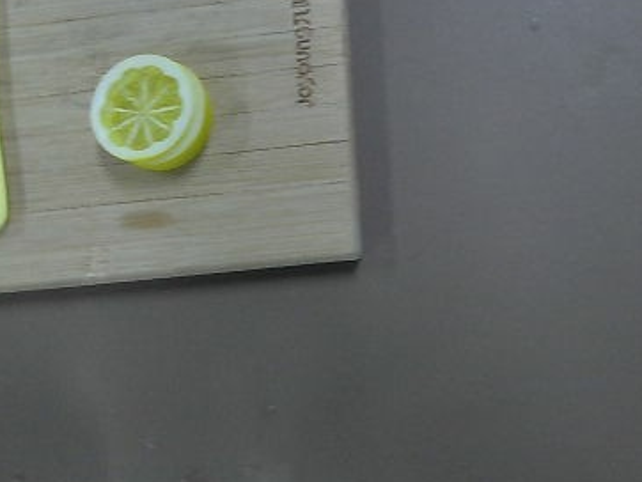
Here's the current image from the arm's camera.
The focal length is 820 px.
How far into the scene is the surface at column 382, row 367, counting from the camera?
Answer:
Approx. 44.4 cm.
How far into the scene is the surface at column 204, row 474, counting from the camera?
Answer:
Approx. 45.7 cm.
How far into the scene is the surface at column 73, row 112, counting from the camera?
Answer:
Approx. 48.3 cm.
